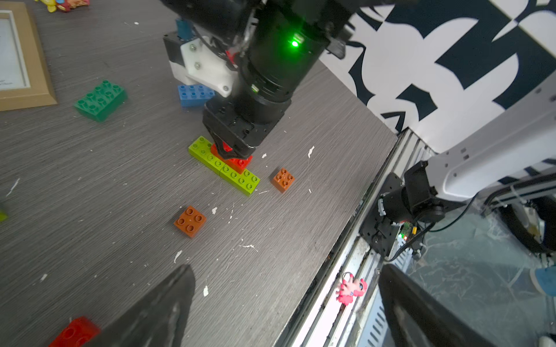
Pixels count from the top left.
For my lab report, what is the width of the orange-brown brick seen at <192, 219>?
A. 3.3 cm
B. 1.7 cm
A.
